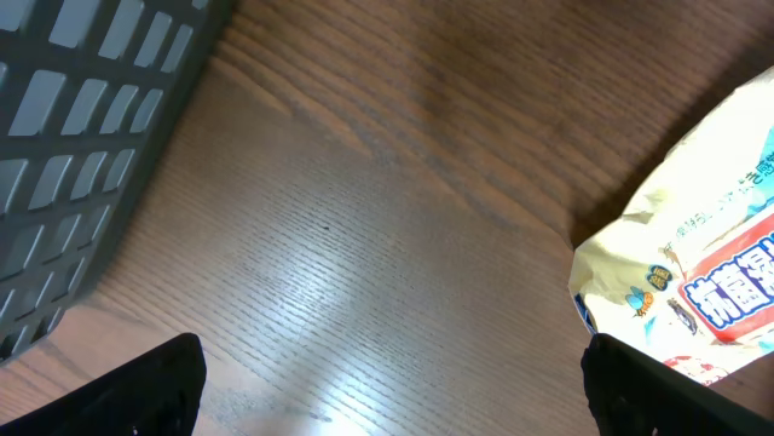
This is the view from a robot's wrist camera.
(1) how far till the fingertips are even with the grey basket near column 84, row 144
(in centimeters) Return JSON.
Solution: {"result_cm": 9.7}
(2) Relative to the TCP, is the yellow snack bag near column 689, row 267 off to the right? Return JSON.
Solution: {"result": true}
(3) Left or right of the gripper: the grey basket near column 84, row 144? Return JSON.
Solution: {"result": "left"}
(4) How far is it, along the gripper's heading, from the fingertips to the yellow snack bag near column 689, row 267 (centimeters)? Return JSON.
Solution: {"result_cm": 11.9}
